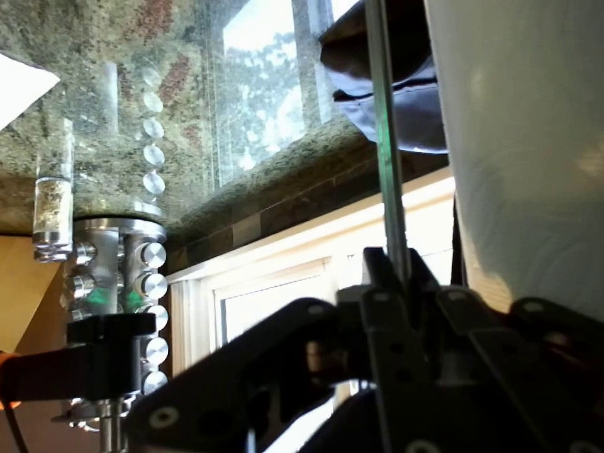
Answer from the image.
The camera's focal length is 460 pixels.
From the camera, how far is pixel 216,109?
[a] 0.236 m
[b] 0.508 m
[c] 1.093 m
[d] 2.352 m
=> [b]
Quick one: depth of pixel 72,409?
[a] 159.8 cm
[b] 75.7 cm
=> [b]
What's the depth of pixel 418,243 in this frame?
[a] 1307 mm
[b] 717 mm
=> [b]
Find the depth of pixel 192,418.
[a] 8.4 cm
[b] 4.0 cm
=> [a]
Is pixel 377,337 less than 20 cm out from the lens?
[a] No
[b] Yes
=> [b]
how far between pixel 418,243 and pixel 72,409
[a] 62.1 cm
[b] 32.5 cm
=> [a]
